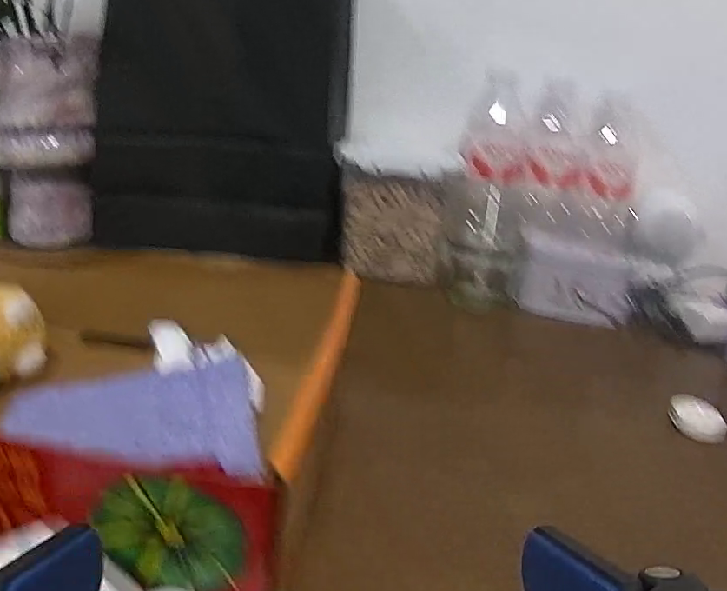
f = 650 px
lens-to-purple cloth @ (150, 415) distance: 32.2 cm
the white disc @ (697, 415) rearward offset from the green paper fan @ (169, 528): 20.3 cm
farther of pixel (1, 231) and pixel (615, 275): pixel (1, 231)
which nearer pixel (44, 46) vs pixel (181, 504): pixel (181, 504)
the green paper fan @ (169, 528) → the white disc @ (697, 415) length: 36.5 cm
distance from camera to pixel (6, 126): 62.0 cm
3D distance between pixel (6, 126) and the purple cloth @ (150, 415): 48.2 cm
